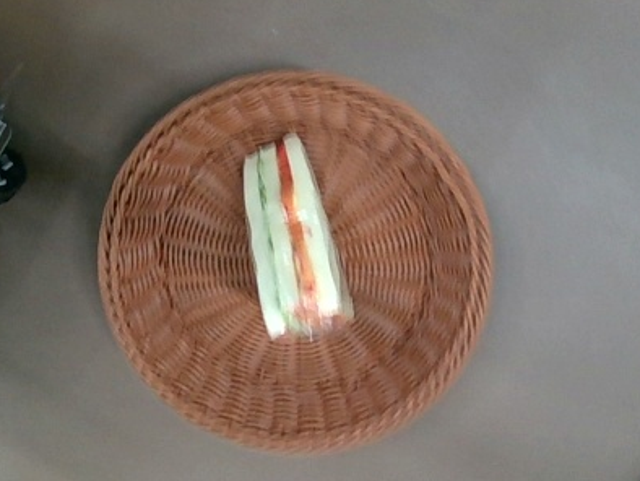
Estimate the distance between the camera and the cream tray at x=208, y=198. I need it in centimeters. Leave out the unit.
not in frame
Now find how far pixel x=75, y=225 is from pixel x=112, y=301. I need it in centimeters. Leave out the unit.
8
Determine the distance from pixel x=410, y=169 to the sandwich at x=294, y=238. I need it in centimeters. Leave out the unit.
12
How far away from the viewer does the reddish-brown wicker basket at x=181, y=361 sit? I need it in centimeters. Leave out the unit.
51
